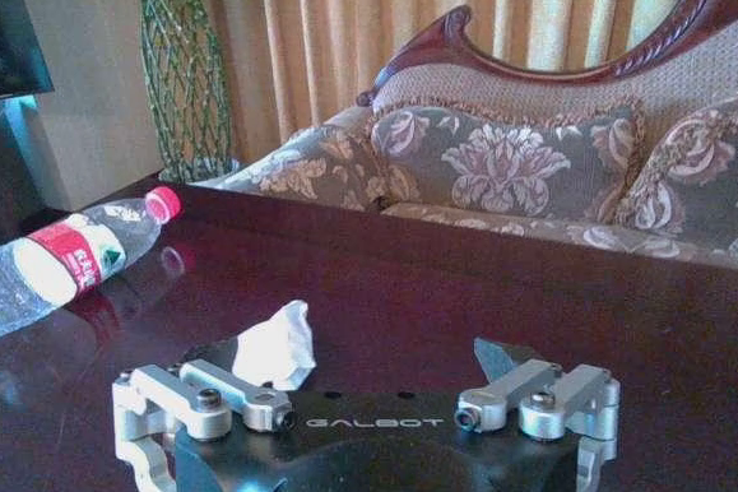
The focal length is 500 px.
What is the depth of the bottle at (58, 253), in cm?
41.4
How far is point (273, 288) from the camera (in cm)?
40.5
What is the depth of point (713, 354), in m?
0.297
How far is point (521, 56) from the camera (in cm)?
195.8
